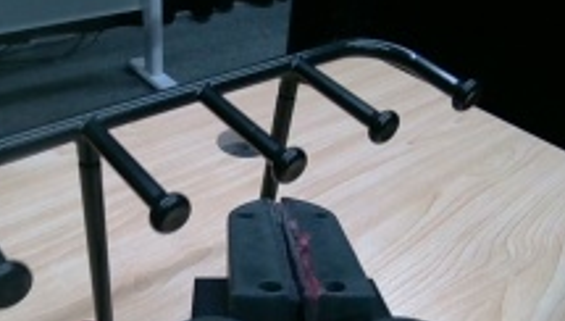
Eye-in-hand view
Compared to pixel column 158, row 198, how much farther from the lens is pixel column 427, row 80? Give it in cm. 8.6 cm
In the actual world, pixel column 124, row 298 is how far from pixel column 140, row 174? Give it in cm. 22.3 cm
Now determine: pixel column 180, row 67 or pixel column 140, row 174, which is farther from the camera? pixel column 180, row 67
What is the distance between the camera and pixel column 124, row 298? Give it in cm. 35.7 cm
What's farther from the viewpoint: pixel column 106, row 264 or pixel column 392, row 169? pixel column 392, row 169
